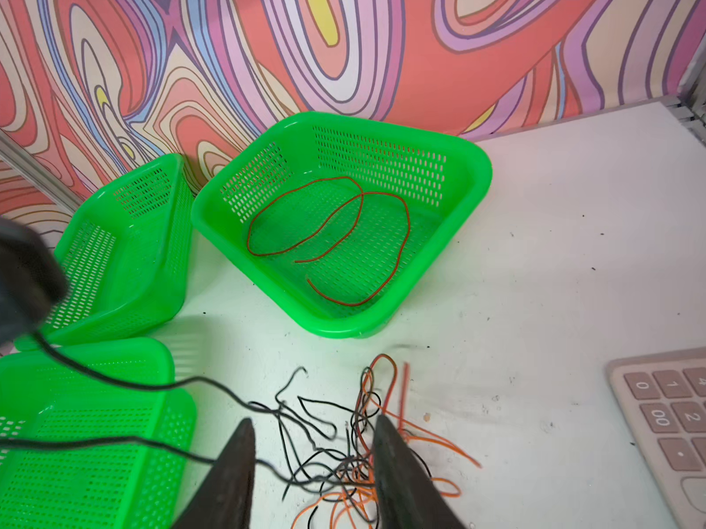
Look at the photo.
In the real scene, pixel x=173, y=83 and pixel x=110, y=344 are separated by 42.2 centimeters, point to point.
Pixel x=173, y=83 lies at roughly 47.7 centimeters from the camera.
The actual distance between pixel x=584, y=466 and pixel x=252, y=352 is close to 33.4 centimeters.
Pixel x=553, y=399 appears at a camera distance of 28.7 centimeters.
Pixel x=248, y=232 and pixel x=252, y=352 differ in depth, and the closer of them is pixel x=252, y=352.
Of pixel x=584, y=466 and pixel x=334, y=358, the more remote from the camera is pixel x=334, y=358.
